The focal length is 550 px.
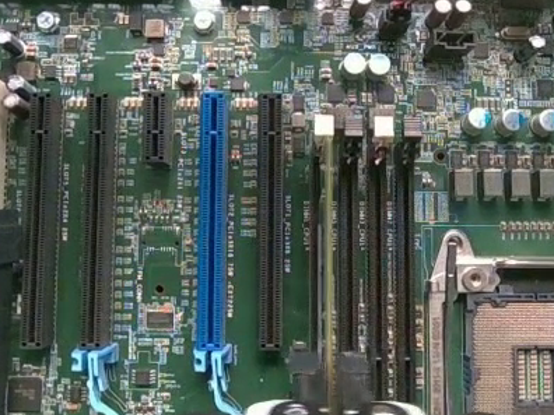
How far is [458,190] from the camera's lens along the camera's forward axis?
19.6cm

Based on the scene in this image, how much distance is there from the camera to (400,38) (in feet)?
0.678

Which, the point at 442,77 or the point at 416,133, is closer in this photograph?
the point at 416,133

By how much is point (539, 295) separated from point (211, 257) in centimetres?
11.9

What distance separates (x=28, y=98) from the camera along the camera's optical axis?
0.201 m

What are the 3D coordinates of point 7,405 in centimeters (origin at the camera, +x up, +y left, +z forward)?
(-7.0, 9.5, 19.7)

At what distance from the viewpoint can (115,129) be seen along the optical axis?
0.664ft

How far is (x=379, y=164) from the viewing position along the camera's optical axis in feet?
0.652

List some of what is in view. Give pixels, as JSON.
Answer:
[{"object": "ram", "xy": [332, 274]}]

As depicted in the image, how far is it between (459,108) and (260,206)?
0.273 feet

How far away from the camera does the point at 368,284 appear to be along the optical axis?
19.9cm

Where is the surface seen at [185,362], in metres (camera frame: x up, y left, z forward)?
(-0.056, 0.033, 0.199)

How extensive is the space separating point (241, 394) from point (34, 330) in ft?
0.249

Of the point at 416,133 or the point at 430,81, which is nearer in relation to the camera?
the point at 416,133

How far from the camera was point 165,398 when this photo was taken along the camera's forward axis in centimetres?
19.8

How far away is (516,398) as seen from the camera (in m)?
0.195

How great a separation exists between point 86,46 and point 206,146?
6.2 cm
